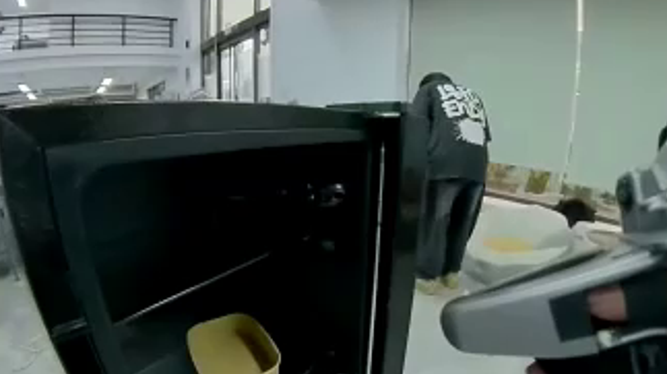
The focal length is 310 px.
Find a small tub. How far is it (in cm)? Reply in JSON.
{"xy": [234, 356], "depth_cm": 46.9}
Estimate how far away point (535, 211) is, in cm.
224.4
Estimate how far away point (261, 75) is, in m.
5.029
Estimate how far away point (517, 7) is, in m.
2.274
